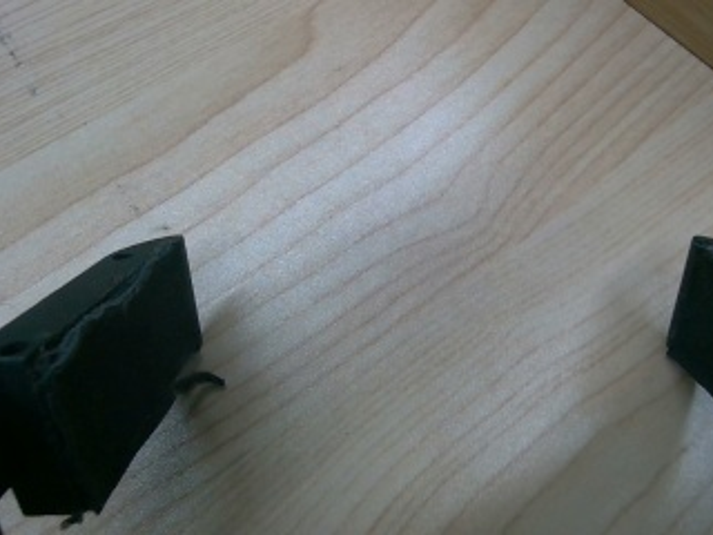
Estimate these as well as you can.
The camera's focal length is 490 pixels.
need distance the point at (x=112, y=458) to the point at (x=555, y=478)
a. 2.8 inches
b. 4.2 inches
a

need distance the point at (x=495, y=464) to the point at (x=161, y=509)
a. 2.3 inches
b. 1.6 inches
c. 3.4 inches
a

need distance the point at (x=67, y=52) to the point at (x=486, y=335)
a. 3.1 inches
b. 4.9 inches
b

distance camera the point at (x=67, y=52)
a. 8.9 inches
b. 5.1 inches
b

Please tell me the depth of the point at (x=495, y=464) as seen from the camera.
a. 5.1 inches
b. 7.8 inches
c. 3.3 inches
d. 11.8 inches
c

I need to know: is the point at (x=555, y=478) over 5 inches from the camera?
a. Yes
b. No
b

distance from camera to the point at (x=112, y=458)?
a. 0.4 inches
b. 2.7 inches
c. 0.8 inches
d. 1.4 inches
b

